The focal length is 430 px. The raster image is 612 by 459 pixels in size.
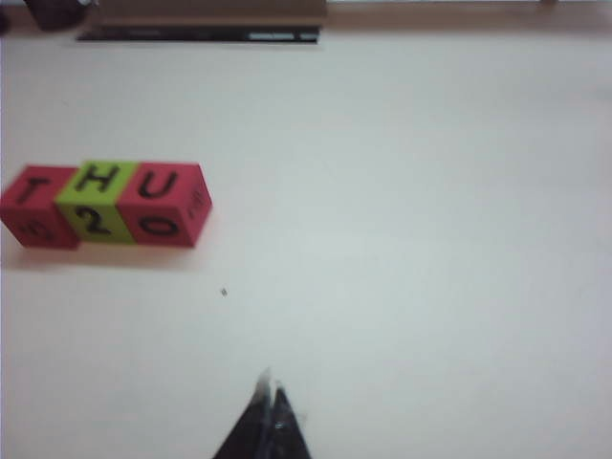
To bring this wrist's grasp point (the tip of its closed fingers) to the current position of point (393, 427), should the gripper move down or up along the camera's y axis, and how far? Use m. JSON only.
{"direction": "down", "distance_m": 0.078}

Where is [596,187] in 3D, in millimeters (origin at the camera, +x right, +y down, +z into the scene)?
(243, -34, 372)

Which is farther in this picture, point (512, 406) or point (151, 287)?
point (151, 287)

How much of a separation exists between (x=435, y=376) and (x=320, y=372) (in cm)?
7.1

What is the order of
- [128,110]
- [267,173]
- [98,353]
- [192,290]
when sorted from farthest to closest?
[128,110] → [267,173] → [192,290] → [98,353]

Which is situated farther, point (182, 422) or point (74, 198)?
point (74, 198)

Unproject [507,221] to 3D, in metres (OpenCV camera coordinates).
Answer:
(0.158, -0.005, 0.353)

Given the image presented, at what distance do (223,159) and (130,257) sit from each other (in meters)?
0.13

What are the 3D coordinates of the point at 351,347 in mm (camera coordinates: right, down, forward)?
(26, 79, 287)

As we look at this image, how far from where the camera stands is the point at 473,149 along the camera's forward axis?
16.33 inches

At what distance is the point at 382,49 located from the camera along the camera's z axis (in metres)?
0.56

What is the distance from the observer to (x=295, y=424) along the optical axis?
0.26m

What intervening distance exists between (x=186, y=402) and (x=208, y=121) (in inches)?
11.95

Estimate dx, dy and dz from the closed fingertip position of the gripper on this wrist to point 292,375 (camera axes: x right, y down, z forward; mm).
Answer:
(-3, 56, 181)

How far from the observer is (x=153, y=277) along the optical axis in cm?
33.6

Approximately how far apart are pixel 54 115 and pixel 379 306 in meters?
0.43

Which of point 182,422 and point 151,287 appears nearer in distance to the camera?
point 182,422

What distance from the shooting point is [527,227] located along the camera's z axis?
347mm

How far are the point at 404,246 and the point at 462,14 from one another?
43.3cm

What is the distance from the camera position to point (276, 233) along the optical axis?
358mm

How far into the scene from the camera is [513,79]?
1.614ft

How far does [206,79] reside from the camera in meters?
0.53

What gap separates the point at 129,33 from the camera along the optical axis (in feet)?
2.08

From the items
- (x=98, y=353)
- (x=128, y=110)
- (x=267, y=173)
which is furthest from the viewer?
(x=128, y=110)

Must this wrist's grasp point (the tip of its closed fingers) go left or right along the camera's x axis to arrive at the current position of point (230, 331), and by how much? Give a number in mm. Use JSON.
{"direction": "left", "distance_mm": 47}

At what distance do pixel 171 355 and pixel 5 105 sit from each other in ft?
1.40

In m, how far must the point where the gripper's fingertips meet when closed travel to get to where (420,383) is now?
0.20
